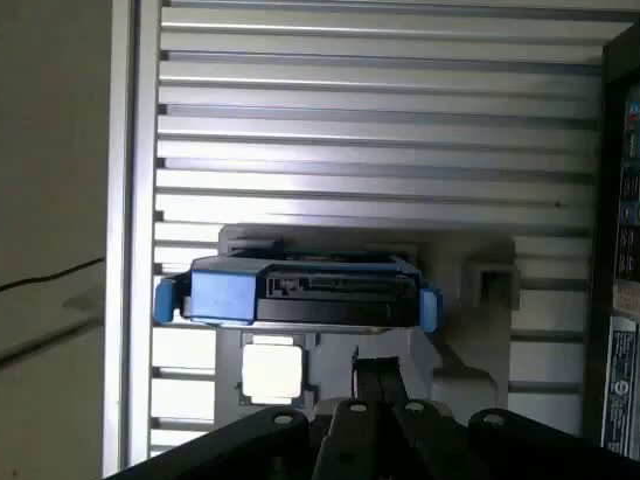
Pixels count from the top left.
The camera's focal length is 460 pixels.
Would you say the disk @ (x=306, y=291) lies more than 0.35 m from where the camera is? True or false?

false

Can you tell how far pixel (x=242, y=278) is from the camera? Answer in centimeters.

Roughly 18.5 cm.

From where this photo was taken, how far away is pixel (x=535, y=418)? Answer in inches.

It's about 13.2 in away.

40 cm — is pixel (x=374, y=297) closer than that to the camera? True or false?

true

